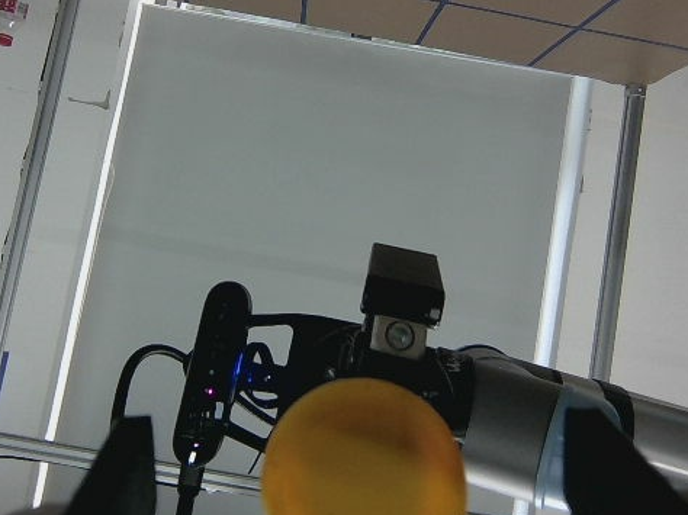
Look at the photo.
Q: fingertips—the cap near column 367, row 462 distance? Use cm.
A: Approximately 2.4 centimetres.
